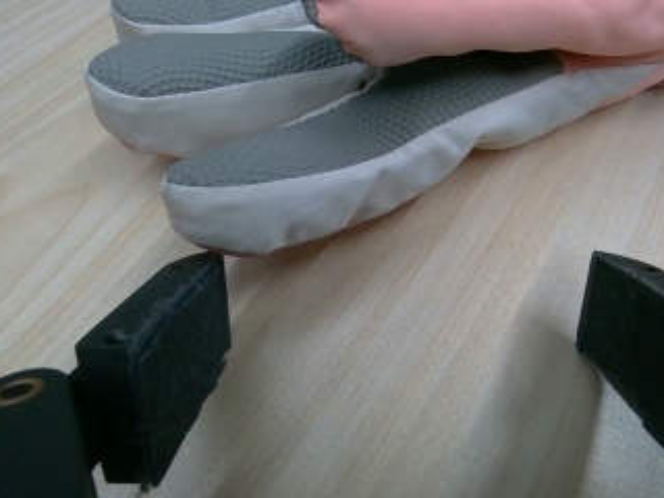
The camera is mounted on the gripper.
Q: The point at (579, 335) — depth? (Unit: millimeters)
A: 98
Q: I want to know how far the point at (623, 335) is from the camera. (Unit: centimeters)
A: 7.1
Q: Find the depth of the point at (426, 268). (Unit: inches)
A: 4.4
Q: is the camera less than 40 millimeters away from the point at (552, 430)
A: No
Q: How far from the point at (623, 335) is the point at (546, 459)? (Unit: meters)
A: 0.035
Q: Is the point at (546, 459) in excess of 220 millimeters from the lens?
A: No
